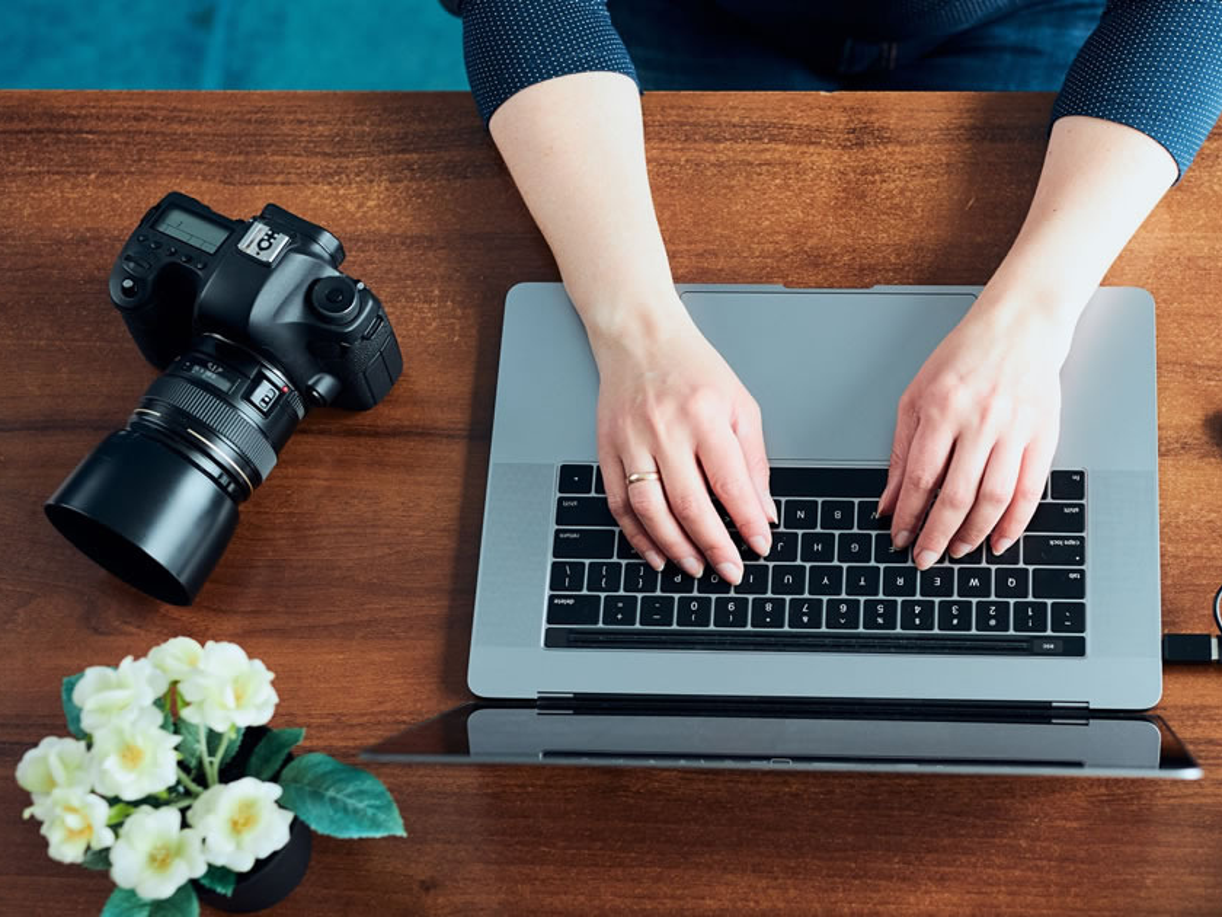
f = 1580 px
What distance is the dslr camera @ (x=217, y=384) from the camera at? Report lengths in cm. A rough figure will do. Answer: 79
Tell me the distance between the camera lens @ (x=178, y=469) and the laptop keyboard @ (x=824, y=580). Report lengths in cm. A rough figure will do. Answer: 33
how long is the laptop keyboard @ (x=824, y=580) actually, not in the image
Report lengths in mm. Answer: 273
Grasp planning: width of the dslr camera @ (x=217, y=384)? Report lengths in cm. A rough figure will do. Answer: 14
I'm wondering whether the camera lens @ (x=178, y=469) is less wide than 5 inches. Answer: Yes
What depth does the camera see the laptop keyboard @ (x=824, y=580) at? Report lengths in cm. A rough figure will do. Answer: 81
